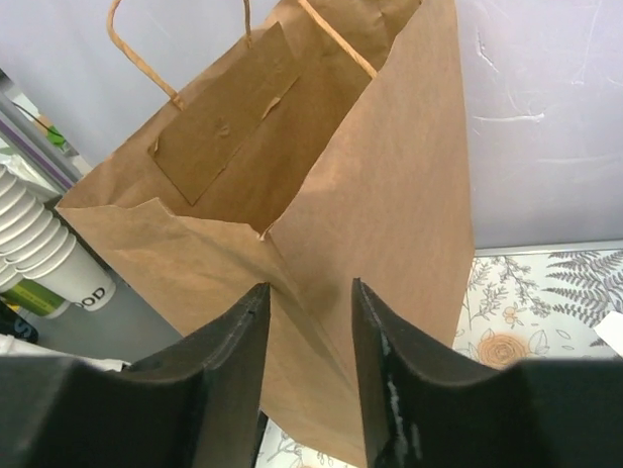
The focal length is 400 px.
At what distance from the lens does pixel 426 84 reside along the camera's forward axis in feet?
0.734

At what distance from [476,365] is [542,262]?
1.314 feet

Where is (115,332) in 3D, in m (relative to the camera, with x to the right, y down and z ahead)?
(-0.296, 0.148, 0.596)

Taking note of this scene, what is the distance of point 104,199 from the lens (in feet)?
0.635

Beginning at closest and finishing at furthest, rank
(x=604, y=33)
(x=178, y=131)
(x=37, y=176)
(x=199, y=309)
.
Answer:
(x=199, y=309), (x=178, y=131), (x=604, y=33), (x=37, y=176)

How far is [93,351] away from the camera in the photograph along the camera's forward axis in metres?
0.585

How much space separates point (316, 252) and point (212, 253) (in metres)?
0.037

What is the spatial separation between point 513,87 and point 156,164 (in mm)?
309

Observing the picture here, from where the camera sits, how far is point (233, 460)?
0.080m

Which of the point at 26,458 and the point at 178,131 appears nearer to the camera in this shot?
the point at 26,458

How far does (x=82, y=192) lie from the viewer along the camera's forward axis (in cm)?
18.5

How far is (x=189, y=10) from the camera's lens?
378mm

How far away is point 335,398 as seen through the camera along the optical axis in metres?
0.207

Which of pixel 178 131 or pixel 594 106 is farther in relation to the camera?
pixel 594 106

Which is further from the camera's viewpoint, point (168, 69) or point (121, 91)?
point (121, 91)

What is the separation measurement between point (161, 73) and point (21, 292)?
437 millimetres

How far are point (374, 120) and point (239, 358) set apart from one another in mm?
120

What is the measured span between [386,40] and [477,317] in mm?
276

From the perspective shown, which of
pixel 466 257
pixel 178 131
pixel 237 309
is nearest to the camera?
pixel 237 309

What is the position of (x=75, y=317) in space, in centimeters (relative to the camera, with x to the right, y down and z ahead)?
(-39.5, 14.0, 65.7)

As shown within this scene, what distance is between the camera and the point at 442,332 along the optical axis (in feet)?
1.120

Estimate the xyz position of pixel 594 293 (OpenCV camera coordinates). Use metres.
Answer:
(0.270, 0.057, 0.372)

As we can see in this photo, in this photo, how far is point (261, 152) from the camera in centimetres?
28.6
